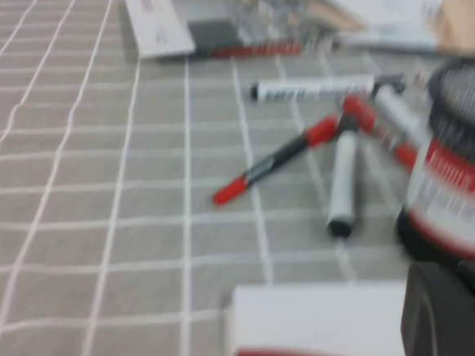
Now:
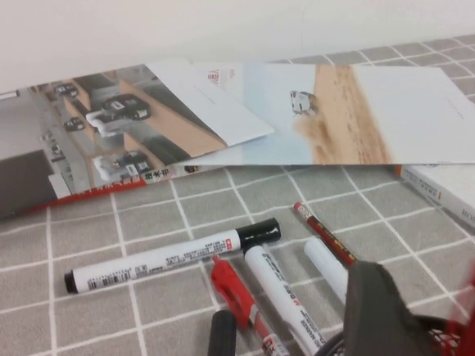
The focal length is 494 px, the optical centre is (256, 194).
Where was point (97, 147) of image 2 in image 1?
[269, 19]
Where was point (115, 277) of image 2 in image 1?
[283, 93]
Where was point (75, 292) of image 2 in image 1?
[255, 100]
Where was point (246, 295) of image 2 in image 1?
[375, 111]
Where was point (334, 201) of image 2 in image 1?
hidden
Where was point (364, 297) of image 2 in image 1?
on the gripper
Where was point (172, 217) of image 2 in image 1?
[320, 70]
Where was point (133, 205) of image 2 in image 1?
[292, 60]
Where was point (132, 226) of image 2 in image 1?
[291, 71]
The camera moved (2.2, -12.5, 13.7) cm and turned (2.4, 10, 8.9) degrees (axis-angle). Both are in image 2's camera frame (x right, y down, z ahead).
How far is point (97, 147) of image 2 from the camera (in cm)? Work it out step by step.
Match in image 1: (269, 19)
Lens distortion: small
Without the rotation = (269, 19) rotated by (-2.4, -10, -8.9) degrees = (157, 46)
Disparity in y = 46 - 147 = -101 px
Pixels from centre = 46 - 194 = -148 px
Depth = (focal length * move down - pixels from centre * move ahead) / disparity = (494 * (-12.5) - (-148) * 13.7) / (-101) = (-6175 - (-2027.6)) / (-101) = -4147.4 / (-101) = 41.1 cm
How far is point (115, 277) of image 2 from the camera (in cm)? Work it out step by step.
Match in image 1: (283, 93)
Lens distortion: small
Without the rotation = (283, 93) rotated by (-2.4, -10, -8.9) degrees = (182, 117)
Disparity in y = 117 - 277 = -160 px
Pixels from centre = 117 - 194 = -77 px
Depth = (focal length * move down - pixels from centre * move ahead) / disparity = (494 * (-12.5) - (-77) * 13.7) / (-160) = (-6175 - (-1054.9)) / (-160) = -5120.1 / (-160) = 32.0 cm
